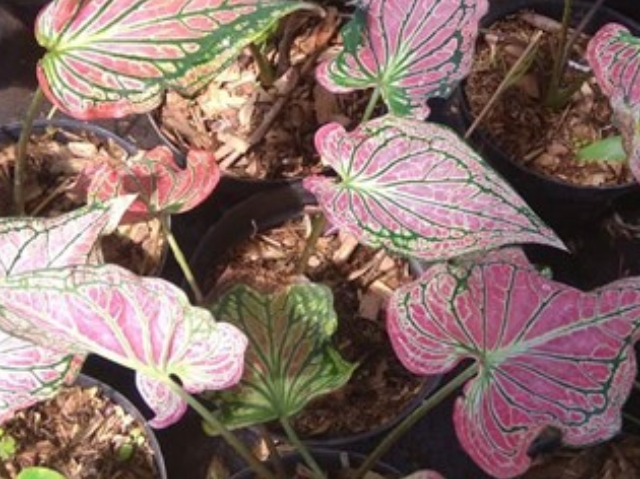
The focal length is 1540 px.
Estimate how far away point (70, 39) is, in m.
0.843
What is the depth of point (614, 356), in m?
0.807
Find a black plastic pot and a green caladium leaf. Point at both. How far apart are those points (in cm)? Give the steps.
Black plastic pot: pixel (257, 224), depth ~ 104.4 cm
Green caladium leaf: pixel (145, 25), depth ~ 83.7 cm
Offset across the image ~ 13.1 cm
Depth offset = 104.4 - 83.7 = 20.7 cm
Distance = sqrt(offset across the image**2 + depth offset**2) = sqrt(13.1**2 + 20.7**2) = 24.5 cm
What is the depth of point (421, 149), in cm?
83.8
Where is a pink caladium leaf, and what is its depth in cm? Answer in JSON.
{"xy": [525, 352], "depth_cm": 81.5}
